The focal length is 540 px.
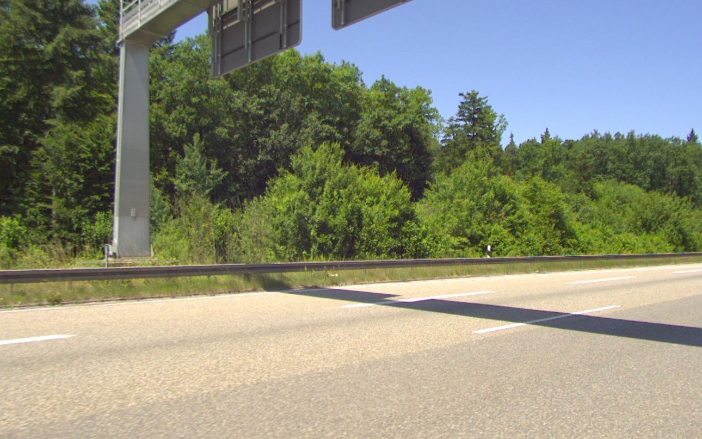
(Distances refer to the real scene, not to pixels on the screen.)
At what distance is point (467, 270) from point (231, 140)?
32.3 m

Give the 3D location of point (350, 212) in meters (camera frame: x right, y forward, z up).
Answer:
(-0.04, 24.96, 0.29)

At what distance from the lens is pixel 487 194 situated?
3365cm

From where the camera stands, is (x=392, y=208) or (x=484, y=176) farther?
(x=484, y=176)

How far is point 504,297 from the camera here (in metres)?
14.5

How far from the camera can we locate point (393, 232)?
88.1ft

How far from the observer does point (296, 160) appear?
2555 cm

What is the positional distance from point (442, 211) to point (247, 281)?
1970 cm

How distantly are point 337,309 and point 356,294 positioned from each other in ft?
11.2

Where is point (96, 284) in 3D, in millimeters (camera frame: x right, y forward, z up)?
(-6601, 13530, -1630)

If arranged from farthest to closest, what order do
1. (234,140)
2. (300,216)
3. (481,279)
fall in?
(234,140) → (300,216) → (481,279)

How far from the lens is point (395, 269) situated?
2115 cm

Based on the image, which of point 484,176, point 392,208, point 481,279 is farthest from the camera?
point 484,176

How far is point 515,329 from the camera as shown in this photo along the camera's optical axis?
360 inches

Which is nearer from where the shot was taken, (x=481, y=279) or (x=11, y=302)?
(x=11, y=302)

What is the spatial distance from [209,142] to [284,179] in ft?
61.8

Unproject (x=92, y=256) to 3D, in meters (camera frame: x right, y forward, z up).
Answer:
(-7.10, 14.36, -0.97)

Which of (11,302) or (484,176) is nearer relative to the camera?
(11,302)

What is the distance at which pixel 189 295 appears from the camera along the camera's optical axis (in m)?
14.5

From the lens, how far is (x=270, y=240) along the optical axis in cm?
2520

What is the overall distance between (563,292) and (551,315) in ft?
17.5

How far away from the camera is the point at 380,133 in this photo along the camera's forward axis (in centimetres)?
5807

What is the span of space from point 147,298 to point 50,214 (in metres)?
27.6
